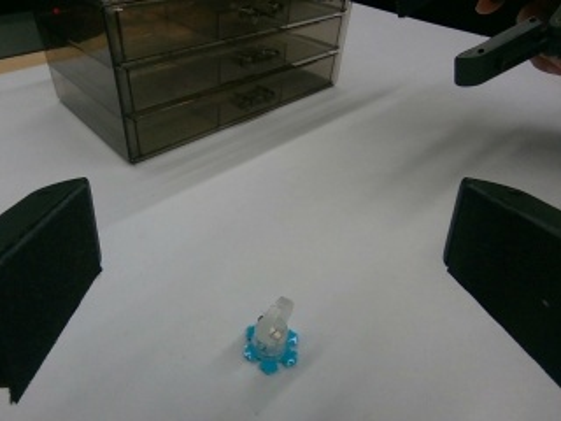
If the robot picked up the drawer at pixel (156,83), it would carry it to the small blue-based toy by moving it to the right in the frame.
Pushing the drawer at pixel (156,83) to the small blue-based toy moves it, in depth from the camera, closer
the on-screen vertical direction for getting the small blue-based toy to the drawer at pixel (156,83) is up
